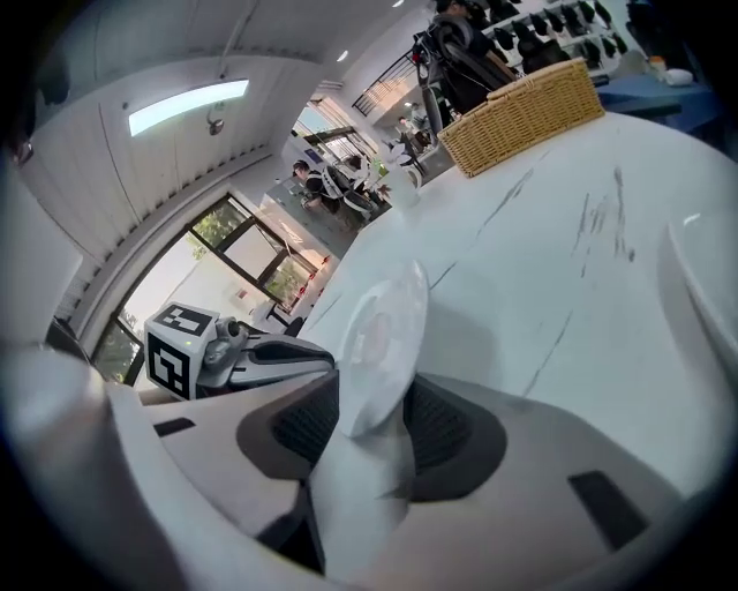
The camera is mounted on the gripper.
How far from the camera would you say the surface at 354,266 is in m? 0.39 meters
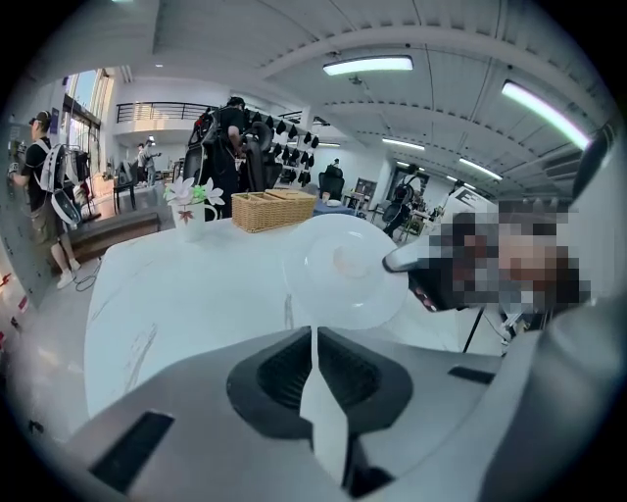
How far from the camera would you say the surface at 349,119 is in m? 3.31 meters
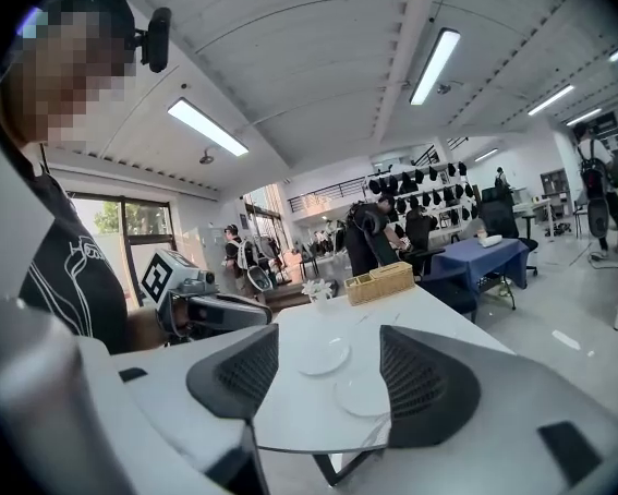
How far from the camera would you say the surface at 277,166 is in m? 3.34 meters
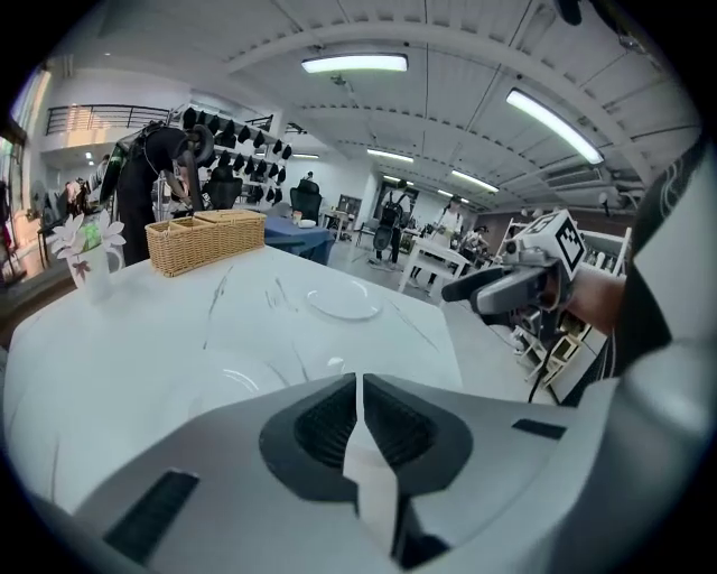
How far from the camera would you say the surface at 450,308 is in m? 2.36 meters
